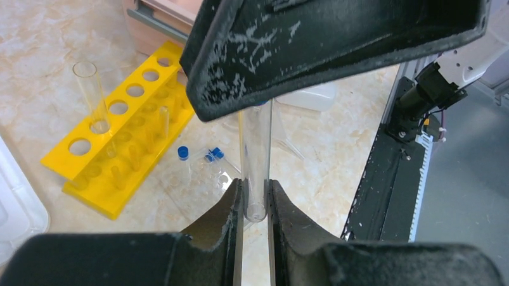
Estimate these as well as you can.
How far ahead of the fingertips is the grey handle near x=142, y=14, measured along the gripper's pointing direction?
Roughly 11.3 in
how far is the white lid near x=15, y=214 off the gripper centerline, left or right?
Left 11.2 in
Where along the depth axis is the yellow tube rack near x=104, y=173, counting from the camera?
Roughly 14.3 in
